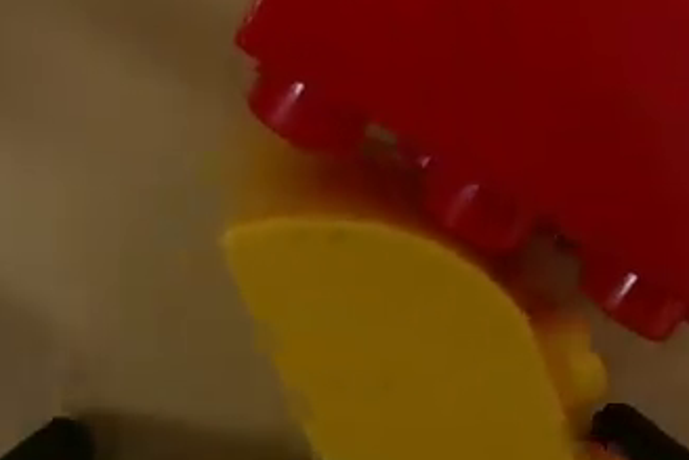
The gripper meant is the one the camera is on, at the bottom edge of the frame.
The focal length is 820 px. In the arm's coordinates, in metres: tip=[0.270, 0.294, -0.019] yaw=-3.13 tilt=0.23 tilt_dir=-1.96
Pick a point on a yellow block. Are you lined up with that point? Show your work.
Yellow block: pixel (461, 435)
Going straight down, the gripper lands at: (343, 456)
Gap right in the image ~ 0.008 m
Gap up in the image ~ 0.015 m
Image right, in the arm's axes = (cos(yaw), sin(yaw)) = (cos(-3.13), sin(-3.13)) = (-1.000, -0.012)
Image up, in the arm's axes = (-sin(yaw), cos(yaw)) = (0.012, -1.000)
Move = gap right * image right + gap up * image up = 0.008 * (-1.000, -0.012) + 0.015 * (0.012, -1.000) = (-0.008, -0.015) m
New position = tip + move = (0.270, 0.294) + (-0.008, -0.015) = (0.262, 0.279) m
Distance to move = sqrt((-0.008)**2 + (-0.015)**2) = 0.017 m
Lined up (within 0.02 m)? 0.017 < 0.02, so yes
